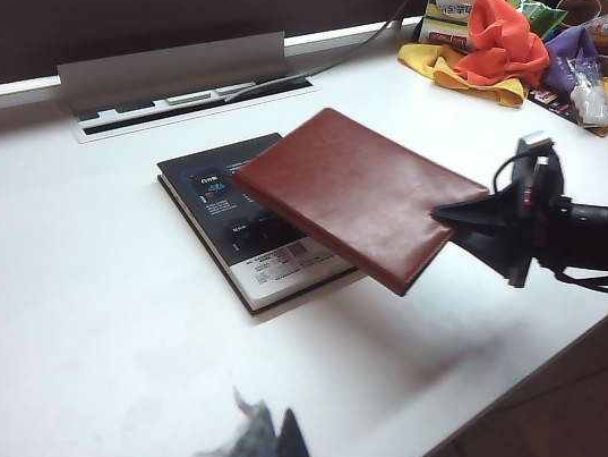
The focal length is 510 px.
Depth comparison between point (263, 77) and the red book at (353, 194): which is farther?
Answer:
point (263, 77)
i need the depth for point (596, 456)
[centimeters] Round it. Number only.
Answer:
125
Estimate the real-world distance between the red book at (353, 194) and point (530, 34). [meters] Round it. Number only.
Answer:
0.64
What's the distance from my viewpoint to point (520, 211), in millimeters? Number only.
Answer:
431
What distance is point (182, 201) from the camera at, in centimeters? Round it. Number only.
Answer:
60
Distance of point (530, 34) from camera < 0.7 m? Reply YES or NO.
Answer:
NO
